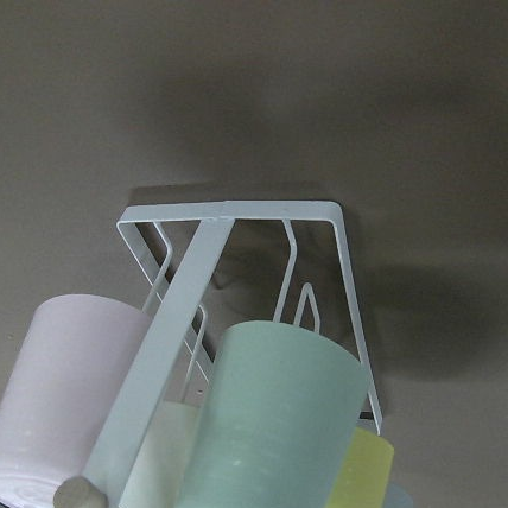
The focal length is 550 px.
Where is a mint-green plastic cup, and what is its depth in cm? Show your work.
Location: (281, 406)
Edges: (200, 419), (341, 465)
Size in the image = sqrt((341 - 200)^2 + (465 - 419)^2) = 148 px
Physical size ≈ 6.5 cm
Depth = focal length * physical size / size in the image = 550 * 6.5 / 148 = 24.2 cm
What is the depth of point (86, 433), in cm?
25.1
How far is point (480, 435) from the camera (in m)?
0.440
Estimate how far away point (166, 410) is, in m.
0.298
